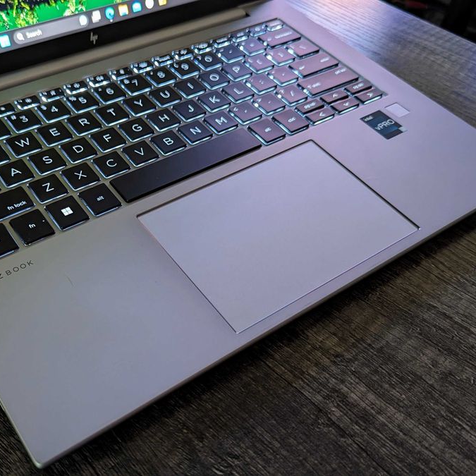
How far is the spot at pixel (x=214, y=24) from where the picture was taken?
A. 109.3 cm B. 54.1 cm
B
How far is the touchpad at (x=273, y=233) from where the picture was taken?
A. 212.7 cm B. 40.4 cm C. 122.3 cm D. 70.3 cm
B
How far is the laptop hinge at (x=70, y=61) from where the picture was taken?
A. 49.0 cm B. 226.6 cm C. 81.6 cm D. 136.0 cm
A
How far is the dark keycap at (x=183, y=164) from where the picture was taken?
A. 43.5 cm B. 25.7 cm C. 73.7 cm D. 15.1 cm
A
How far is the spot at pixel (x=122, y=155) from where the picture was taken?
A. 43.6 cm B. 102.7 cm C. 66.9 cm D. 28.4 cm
A
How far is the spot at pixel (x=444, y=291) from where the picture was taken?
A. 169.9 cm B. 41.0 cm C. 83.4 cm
B
